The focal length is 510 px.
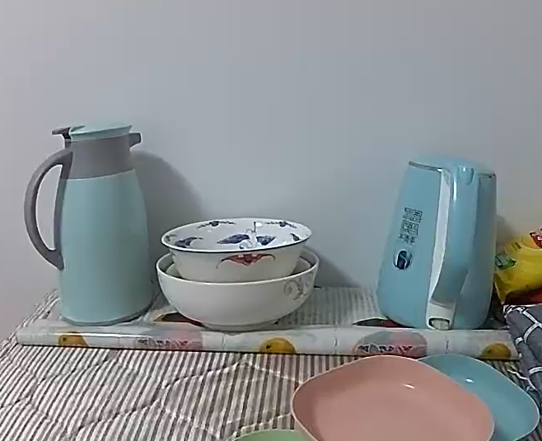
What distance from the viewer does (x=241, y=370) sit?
1.689 ft

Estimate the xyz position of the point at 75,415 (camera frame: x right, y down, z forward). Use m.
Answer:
(-0.200, 0.175, 0.448)

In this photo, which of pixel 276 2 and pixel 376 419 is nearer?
pixel 376 419

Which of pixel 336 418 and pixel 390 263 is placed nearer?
pixel 336 418

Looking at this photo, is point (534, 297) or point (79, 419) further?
point (534, 297)

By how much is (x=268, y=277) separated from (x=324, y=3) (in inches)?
14.50

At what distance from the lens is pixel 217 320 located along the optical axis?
1.795 feet

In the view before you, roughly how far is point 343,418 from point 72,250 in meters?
0.388

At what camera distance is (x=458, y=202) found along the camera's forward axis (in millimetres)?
496

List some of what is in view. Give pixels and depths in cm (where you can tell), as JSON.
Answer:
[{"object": "pink plate", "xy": [390, 420], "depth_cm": 38.0}, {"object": "blue thermos", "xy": [103, 228], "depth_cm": 59.0}, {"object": "blue kettle", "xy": [439, 244], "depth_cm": 53.9}, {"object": "blue plate", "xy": [497, 396]}]

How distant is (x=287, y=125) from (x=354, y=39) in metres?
0.146

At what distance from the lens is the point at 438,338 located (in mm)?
524

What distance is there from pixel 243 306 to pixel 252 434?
0.176 m

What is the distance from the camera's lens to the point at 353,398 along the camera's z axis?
0.404 m

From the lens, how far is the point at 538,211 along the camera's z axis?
0.683 meters

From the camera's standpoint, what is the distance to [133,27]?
2.138 feet

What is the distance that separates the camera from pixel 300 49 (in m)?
0.651

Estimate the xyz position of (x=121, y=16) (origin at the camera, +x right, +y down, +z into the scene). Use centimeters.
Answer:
(-21.4, -29.4, 64.8)
